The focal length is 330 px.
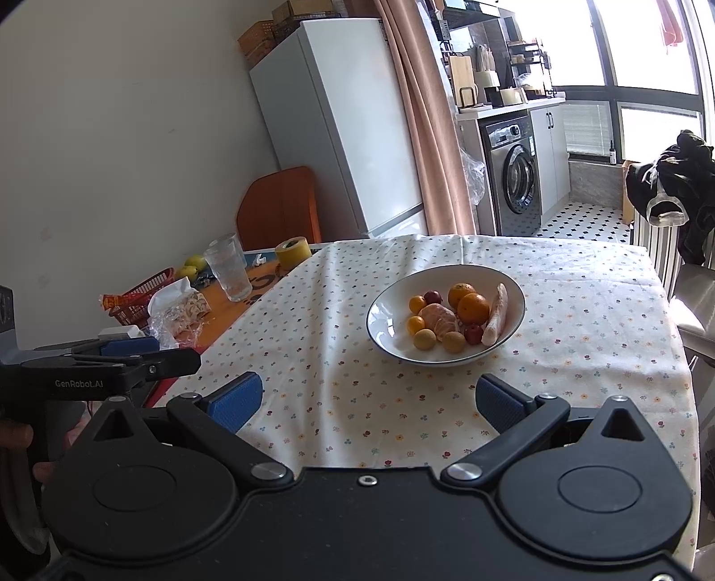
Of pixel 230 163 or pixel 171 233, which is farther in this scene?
pixel 230 163

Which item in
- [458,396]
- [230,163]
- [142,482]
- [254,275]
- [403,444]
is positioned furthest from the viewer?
[230,163]

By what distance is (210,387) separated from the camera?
458 millimetres

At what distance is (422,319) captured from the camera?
1.447 feet

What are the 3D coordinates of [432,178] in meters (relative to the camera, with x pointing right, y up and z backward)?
(0.279, 0.501, -1.358)

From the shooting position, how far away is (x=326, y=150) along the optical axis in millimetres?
1171

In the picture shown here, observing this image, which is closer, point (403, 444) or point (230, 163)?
point (403, 444)

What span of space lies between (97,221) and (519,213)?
7.372 feet

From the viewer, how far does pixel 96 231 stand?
3.342 ft

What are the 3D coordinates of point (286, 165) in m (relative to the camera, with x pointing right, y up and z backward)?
(-0.378, 0.606, -1.445)

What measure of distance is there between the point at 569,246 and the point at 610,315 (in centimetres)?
21.4

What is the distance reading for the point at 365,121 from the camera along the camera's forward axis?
3.719ft

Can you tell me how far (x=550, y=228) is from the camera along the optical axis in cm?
209.9

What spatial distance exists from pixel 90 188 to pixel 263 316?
111.2cm

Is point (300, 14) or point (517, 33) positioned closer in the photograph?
point (300, 14)

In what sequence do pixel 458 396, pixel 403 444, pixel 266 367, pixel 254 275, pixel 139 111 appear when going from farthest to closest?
pixel 139 111 → pixel 254 275 → pixel 266 367 → pixel 458 396 → pixel 403 444

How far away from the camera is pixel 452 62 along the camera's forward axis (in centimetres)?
140.0

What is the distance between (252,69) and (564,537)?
5.559ft

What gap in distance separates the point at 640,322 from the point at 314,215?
1.148 m

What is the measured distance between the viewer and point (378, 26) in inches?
40.56

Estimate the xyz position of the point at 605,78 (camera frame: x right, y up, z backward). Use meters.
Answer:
(1.841, 1.673, -1.654)

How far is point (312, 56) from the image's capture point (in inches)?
36.86

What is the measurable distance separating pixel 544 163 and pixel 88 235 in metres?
2.694
